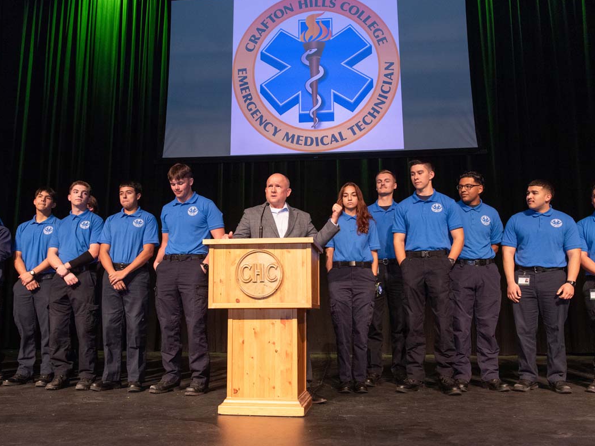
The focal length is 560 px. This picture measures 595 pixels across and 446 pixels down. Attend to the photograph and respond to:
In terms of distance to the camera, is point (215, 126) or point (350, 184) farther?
point (215, 126)

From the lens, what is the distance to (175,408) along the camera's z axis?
10.5 feet

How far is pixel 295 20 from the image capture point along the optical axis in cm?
590

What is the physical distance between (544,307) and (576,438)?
1.59 meters

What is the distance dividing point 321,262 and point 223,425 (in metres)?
2.60

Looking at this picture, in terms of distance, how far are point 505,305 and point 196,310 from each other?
3489 millimetres

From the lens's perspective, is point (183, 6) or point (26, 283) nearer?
point (26, 283)

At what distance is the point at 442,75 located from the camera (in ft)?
18.5

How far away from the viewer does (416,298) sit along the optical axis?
12.9ft

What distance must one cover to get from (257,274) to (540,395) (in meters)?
2.07

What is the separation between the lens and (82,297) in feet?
13.4

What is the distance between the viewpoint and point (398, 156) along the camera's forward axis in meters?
5.57

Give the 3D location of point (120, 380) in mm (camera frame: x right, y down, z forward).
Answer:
(-1341, 1196, 4186)

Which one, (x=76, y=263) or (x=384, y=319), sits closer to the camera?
(x=76, y=263)

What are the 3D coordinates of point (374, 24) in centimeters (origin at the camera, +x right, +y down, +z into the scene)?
(80, -207, 582)

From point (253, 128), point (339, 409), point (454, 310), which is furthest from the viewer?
point (253, 128)

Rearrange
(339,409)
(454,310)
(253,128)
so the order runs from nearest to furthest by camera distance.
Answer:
(339,409), (454,310), (253,128)

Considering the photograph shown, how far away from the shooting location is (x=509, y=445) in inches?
95.5

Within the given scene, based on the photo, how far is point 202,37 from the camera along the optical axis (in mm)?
6110

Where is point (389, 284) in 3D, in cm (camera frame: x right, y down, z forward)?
(75, 50, 454)

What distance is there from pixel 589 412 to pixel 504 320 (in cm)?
270

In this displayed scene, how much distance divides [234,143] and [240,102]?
0.46 m

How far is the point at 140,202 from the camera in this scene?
6.40 meters
